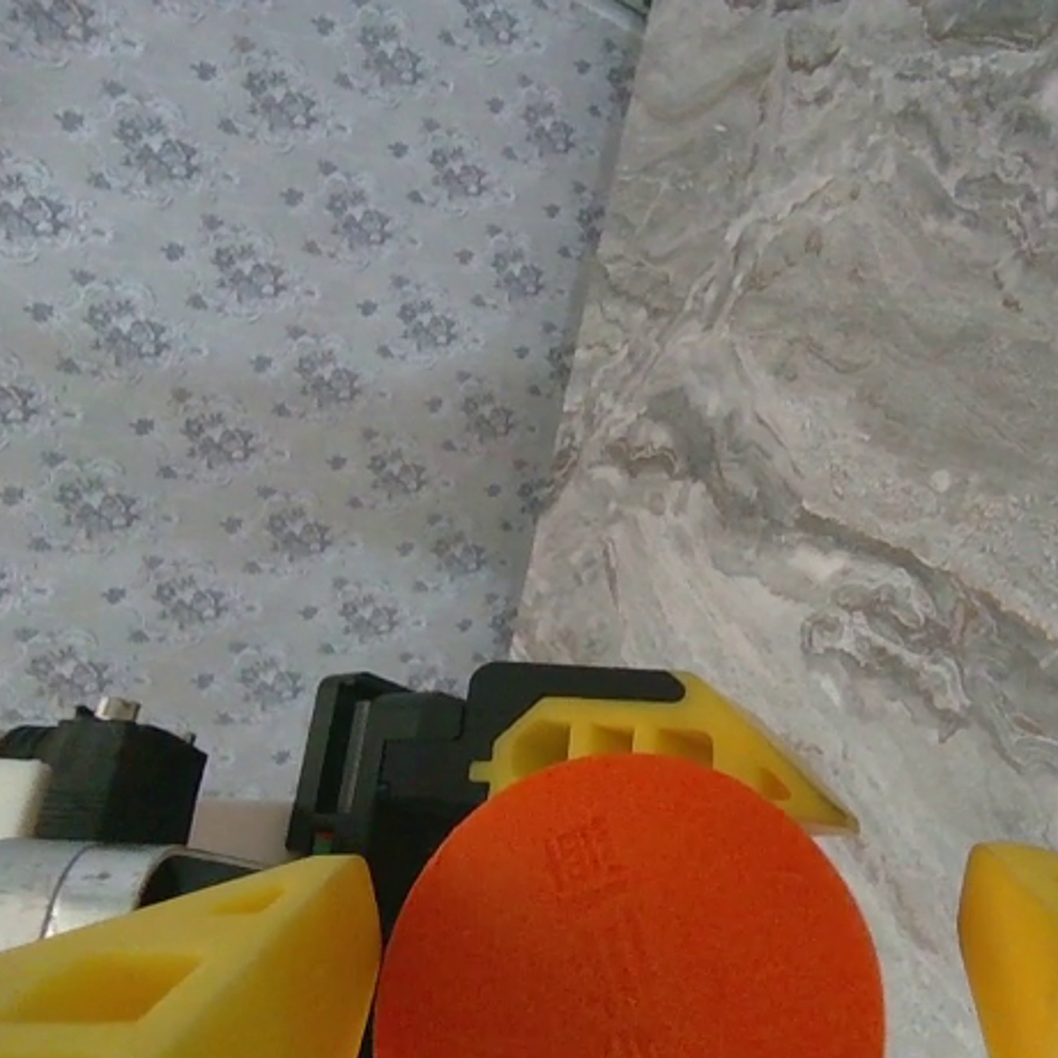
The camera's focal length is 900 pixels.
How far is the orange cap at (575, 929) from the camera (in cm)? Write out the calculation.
Physical size ≈ 4.7 cm
Edges: (396, 929), (865, 929)
Apparent size = 865 - 396 = 469 px
Distance = focal length × physical size / apparent size = 900 × 4.7 / 469 = 9.0 cm
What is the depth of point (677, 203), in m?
0.604
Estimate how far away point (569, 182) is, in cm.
73.2
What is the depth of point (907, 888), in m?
0.398
